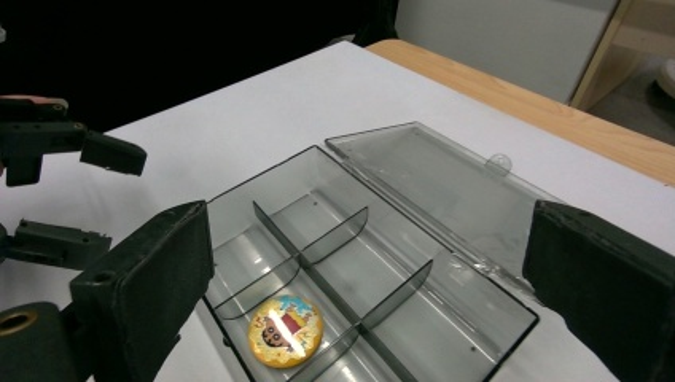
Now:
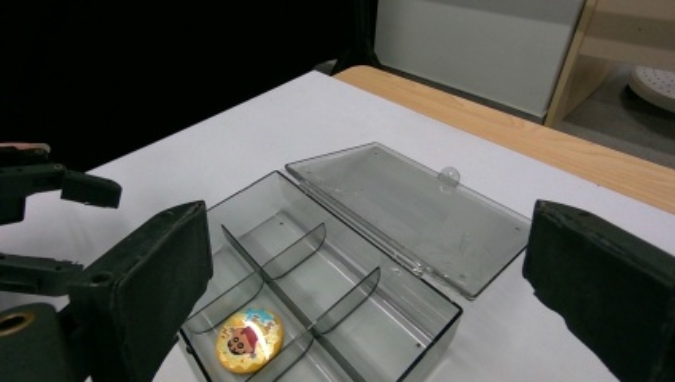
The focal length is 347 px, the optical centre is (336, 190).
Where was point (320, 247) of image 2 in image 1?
[360, 232]
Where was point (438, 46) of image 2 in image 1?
[462, 27]
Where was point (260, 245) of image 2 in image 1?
[293, 227]
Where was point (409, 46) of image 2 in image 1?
[431, 26]
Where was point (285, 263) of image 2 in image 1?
[323, 248]
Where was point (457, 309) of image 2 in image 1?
[533, 316]
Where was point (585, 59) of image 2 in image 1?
[616, 50]
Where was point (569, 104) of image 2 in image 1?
[592, 97]
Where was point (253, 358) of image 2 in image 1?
[291, 353]
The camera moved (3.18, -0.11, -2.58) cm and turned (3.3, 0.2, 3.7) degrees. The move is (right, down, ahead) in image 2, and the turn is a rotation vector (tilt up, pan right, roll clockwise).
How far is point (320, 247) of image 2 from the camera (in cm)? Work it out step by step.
Same point in image 1: (360, 232)
Lens distortion: small
Corrected for the turn = (360, 232) rotated by (-3.3, -0.2, -3.7) degrees = (362, 251)
Disparity in x = 362 - 320 = 42 px
Pixels from centre = 362 - 336 = 26 px
Depth = (focal length · move right - pixels from centre · move ahead) / disparity = (347 · 3.18 - 26 · (-2.58)) / 42 = (1103.46 - (-67.08)) / 42 = 1170.54 / 42 = 27.9 cm
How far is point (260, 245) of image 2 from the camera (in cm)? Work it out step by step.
Same point in image 1: (293, 227)
Lens distortion: small
Corrected for the turn = (293, 227) rotated by (-3.3, -0.2, -3.7) degrees = (295, 250)
Disparity in x = 295 - 260 = 35 px
Pixels from centre = 295 - 336 = -41 px
Depth = (focal length · move right - pixels from centre · move ahead) / disparity = (347 · 3.18 - (-41) · (-2.58)) / 35 = (1103.46 - 105.78) / 35 = 997.68 / 35 = 28.5 cm
